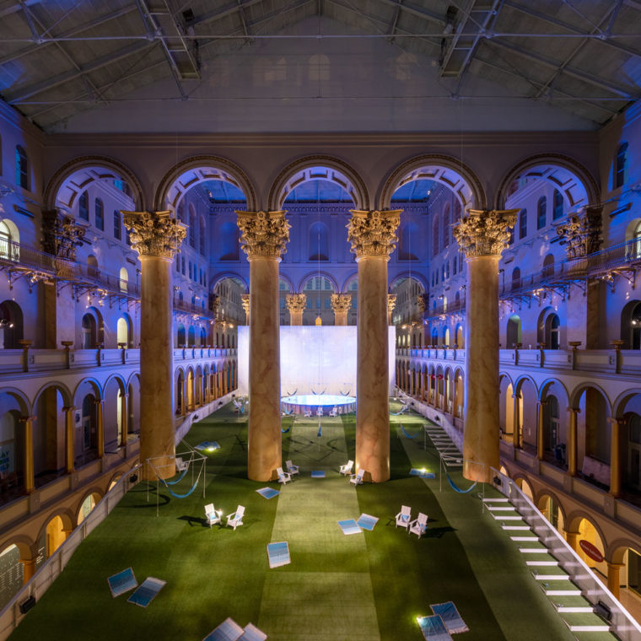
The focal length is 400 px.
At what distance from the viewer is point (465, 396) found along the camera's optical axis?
1313 cm

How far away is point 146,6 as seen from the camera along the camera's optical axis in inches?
410

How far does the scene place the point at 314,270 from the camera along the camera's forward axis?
33.2 m

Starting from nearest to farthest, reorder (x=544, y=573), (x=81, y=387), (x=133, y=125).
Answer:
(x=544, y=573) → (x=133, y=125) → (x=81, y=387)

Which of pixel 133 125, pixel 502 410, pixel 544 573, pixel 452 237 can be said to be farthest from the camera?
pixel 452 237

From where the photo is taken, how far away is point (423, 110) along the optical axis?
13.0m

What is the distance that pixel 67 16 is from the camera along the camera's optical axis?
36.8 feet

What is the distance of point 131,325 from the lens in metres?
24.3

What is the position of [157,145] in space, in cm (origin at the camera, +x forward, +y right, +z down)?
(1307, -537, -576)

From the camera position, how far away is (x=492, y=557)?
8539 mm

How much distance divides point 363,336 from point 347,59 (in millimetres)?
9108

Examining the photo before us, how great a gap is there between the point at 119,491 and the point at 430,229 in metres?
30.6

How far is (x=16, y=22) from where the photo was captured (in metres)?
11.0

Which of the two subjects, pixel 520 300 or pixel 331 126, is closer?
pixel 331 126

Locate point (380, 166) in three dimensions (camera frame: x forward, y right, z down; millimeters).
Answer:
(12977, 1970, -5028)

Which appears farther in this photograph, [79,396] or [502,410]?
[502,410]

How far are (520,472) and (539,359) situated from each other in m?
4.76

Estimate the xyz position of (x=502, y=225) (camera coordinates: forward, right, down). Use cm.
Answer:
(1270, 581, -303)

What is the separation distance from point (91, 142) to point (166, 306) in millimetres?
5949

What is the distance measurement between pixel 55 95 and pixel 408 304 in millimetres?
38131

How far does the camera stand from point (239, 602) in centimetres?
721

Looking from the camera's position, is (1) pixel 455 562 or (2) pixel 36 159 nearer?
(1) pixel 455 562

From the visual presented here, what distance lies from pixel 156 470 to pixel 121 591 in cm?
500
